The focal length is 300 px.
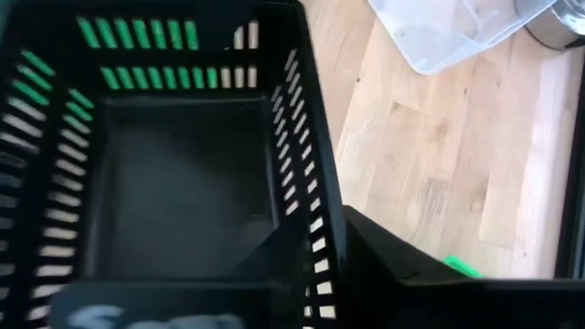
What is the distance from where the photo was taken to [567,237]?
0.34 metres

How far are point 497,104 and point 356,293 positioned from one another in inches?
14.43

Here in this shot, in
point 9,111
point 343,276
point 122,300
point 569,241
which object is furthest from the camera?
point 569,241

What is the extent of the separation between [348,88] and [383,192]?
113 mm

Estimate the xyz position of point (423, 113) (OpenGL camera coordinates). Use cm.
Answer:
(14.3, 5.8, -32.4)

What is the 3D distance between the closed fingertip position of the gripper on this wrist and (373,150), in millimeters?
211

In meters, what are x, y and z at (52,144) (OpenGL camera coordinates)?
(-0.112, 0.010, -0.136)

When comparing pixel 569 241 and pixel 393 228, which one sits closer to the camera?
pixel 393 228

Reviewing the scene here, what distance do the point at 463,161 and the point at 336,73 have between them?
0.568 ft

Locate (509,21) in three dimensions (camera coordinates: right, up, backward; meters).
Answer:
(0.274, 0.184, -0.371)

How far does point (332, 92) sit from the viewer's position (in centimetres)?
30.1

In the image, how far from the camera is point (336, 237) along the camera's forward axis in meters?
0.09

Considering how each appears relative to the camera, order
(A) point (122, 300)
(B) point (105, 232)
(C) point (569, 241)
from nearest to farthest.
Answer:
(A) point (122, 300), (B) point (105, 232), (C) point (569, 241)

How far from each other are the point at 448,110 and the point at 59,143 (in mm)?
349

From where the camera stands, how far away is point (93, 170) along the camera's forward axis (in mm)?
158

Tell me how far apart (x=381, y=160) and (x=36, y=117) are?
27.0 centimetres

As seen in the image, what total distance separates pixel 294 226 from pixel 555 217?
0.41 m

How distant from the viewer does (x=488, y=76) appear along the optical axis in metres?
0.35

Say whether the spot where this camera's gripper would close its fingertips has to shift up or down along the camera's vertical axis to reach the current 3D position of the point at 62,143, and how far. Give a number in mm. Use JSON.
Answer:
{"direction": "up", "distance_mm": 30}

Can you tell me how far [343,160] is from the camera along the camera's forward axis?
29.5cm

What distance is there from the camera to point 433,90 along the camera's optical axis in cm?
33.1

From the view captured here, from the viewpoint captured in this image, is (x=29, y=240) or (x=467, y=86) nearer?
(x=29, y=240)

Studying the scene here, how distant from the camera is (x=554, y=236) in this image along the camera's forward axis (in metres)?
0.35

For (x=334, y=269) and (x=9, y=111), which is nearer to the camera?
(x=334, y=269)

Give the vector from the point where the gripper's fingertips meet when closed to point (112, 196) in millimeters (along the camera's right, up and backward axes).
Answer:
(-109, 2, -50)

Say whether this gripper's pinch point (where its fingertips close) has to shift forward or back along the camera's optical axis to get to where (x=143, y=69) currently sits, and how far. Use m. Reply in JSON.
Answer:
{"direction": "forward", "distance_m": 0.051}

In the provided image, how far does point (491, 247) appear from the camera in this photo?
324 millimetres
